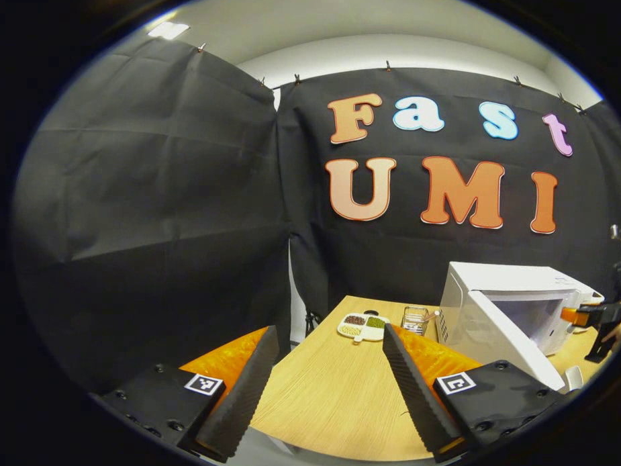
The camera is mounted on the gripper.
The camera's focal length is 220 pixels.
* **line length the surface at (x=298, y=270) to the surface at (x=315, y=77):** 129.9 cm
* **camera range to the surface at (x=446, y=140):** 70.1 cm
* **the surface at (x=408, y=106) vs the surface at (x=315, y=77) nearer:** the surface at (x=408, y=106)
